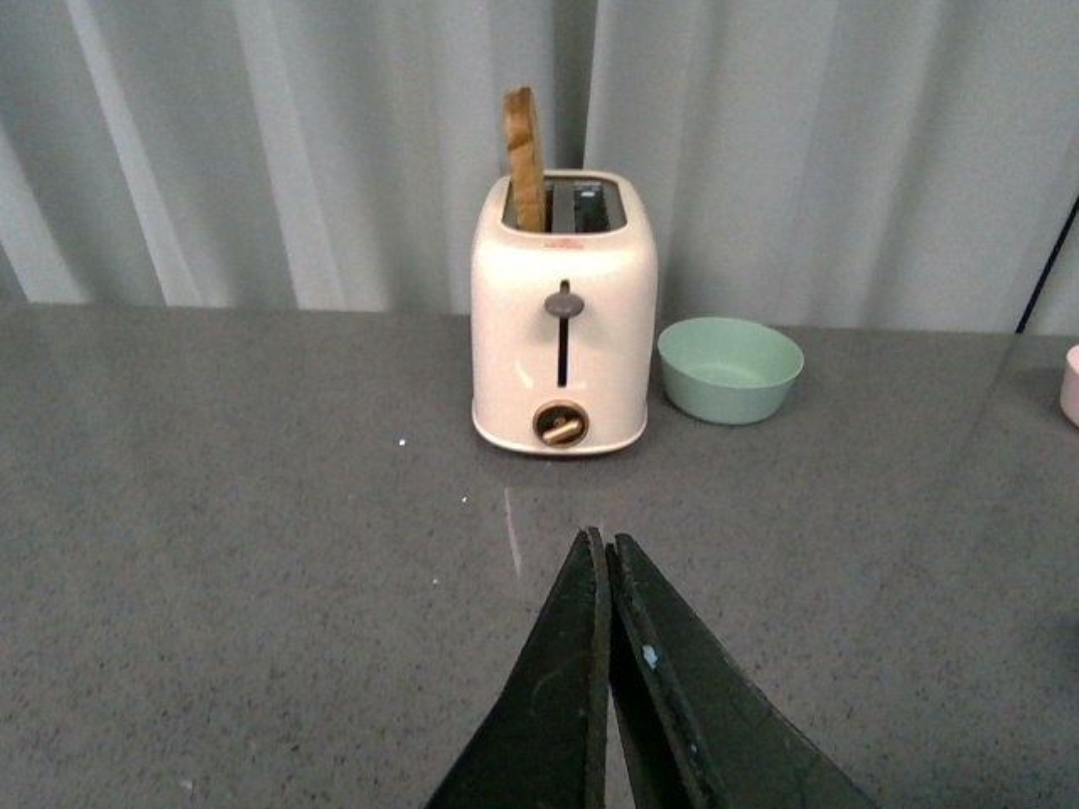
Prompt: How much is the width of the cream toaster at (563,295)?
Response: Around 4.8 in across.

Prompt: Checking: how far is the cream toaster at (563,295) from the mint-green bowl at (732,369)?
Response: Around 10.6 in, point to point.

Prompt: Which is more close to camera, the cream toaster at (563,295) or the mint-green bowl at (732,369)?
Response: It's the cream toaster.

